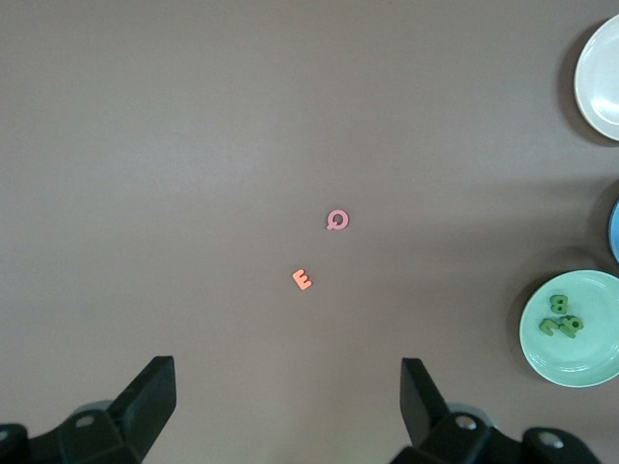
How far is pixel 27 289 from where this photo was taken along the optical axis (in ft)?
2.23

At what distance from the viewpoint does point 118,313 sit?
26.64 inches

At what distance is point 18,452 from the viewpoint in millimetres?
96

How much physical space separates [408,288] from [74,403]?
642 millimetres

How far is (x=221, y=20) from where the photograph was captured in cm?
61.4

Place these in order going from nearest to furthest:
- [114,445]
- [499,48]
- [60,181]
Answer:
[114,445] → [499,48] → [60,181]

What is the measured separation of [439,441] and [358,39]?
629mm

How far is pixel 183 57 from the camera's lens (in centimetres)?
62.3

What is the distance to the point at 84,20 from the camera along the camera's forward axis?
0.62 metres

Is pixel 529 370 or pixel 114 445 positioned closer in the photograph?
pixel 114 445

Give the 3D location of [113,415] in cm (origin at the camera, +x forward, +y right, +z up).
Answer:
(11.4, -5.9, -5.5)

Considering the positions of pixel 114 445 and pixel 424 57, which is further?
pixel 424 57

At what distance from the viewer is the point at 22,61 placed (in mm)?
635

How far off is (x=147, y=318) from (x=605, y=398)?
0.81 meters

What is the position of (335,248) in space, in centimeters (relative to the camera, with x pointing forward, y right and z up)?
(64.8, 4.4, -2.8)

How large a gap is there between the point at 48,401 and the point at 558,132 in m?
1.00

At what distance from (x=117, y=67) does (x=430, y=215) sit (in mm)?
572

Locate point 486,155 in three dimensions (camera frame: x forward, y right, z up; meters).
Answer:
(0.621, 0.289, 0.124)

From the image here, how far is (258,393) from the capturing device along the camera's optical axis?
2.238 feet

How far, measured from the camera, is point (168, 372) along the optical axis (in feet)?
0.48

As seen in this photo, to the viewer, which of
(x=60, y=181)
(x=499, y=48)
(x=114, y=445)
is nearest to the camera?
(x=114, y=445)

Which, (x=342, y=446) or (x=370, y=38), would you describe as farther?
(x=342, y=446)

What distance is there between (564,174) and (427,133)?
234 mm
